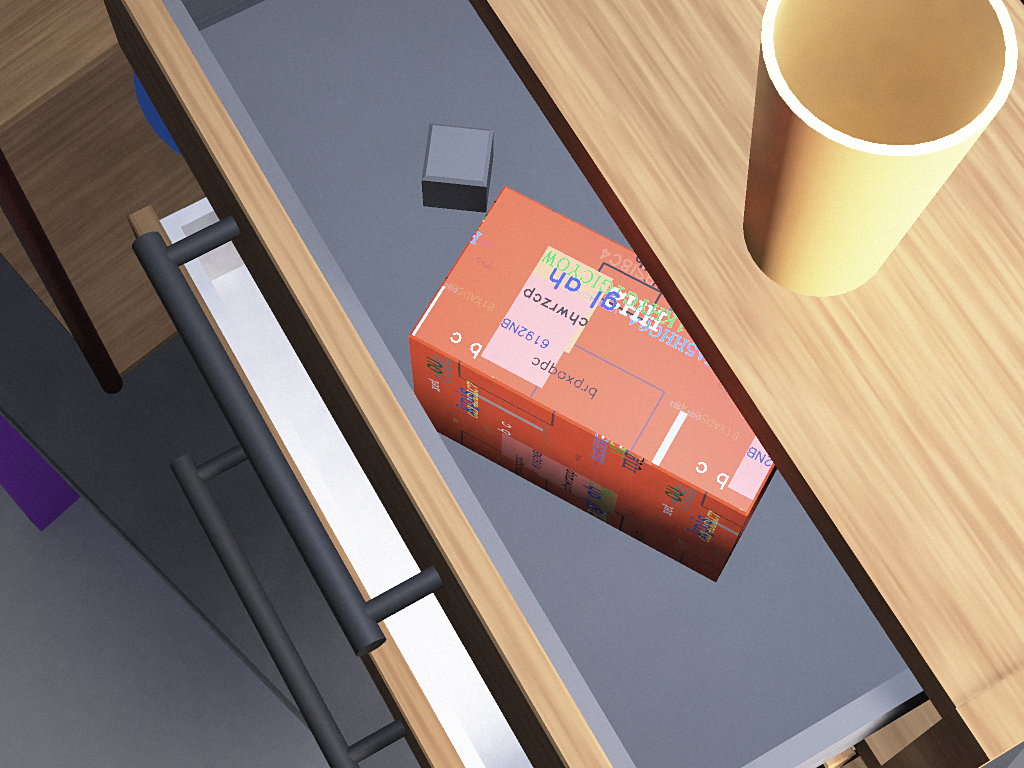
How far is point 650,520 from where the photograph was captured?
600 mm

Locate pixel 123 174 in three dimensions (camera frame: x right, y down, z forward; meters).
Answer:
(-0.252, -0.136, 1.154)

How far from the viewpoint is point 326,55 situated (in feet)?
2.29

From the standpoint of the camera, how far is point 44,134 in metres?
1.16

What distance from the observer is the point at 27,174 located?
1.15 m

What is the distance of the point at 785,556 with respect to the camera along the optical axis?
24.63 inches

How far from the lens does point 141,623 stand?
1875 mm

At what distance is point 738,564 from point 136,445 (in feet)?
1.85

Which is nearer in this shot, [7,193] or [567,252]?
[567,252]

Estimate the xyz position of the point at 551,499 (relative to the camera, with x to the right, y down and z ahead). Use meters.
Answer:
(0.014, 0.041, 0.632)

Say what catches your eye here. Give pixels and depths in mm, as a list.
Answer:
- cup (873, 93): 525 mm
- box (587, 385): 561 mm

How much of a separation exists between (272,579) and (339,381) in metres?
0.52

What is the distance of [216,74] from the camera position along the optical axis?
61.7 cm

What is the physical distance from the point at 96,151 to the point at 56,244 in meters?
0.07

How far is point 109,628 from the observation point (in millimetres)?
1872

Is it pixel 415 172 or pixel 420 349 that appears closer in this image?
pixel 420 349

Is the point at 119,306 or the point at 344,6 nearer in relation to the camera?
the point at 344,6

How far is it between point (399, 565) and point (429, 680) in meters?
0.10
